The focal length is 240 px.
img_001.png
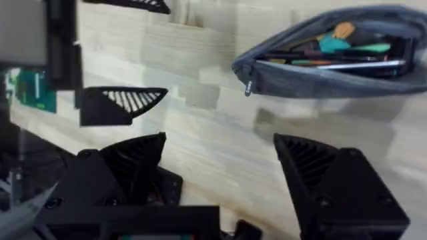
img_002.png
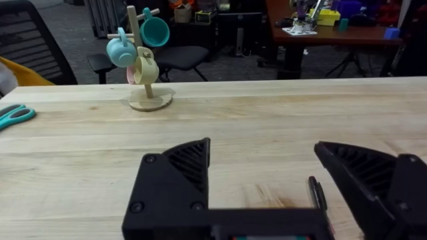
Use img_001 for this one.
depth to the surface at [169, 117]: 49 cm.
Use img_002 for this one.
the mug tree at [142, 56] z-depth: 50 cm.
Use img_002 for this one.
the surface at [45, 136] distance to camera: 47 cm.
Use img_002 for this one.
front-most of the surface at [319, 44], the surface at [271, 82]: The surface at [271, 82].
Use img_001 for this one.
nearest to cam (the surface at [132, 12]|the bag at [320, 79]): The bag at [320, 79].
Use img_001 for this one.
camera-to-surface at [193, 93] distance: 46 cm.
